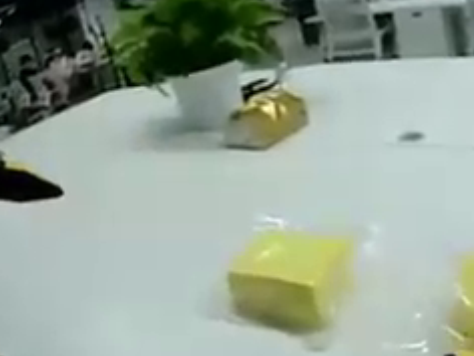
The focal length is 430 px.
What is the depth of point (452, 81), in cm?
81.1
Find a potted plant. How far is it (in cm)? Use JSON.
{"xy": [191, 41], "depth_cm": 80.6}
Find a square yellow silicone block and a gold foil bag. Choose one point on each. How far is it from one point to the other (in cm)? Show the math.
Square yellow silicone block: at (290, 278), depth ≈ 31.5 cm
Gold foil bag: at (272, 113), depth ≈ 71.6 cm
Gap in the image plane ≈ 18.9 cm
Depth gap = 71.6 - 31.5 = 40.1 cm
Distance = sqrt(gap in the image plane^2 + depth gap^2) = sqrt(18.9^2 + 40.1^2) = 44.3 cm
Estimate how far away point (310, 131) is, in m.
0.747
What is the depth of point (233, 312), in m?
0.357
